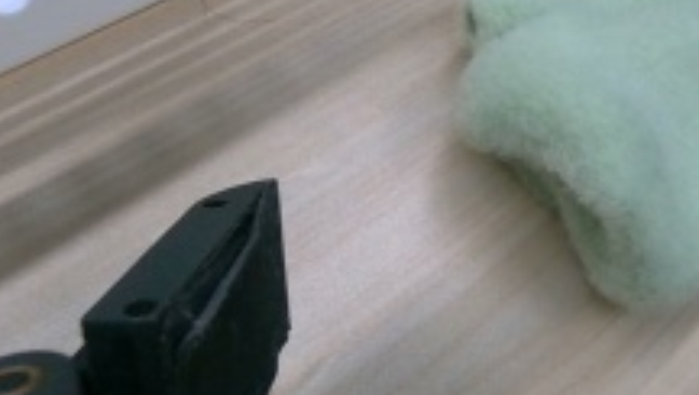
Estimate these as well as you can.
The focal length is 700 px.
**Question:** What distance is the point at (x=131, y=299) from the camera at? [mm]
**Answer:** 72 mm

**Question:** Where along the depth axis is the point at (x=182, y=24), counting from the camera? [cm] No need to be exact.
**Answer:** 17 cm

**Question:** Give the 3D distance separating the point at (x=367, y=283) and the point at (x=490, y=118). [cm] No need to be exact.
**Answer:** 4 cm

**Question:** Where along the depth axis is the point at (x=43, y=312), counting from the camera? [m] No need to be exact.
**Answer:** 0.14 m

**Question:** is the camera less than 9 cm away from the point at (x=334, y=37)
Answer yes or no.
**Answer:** No

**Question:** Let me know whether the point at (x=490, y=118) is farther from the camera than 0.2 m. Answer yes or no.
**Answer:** No

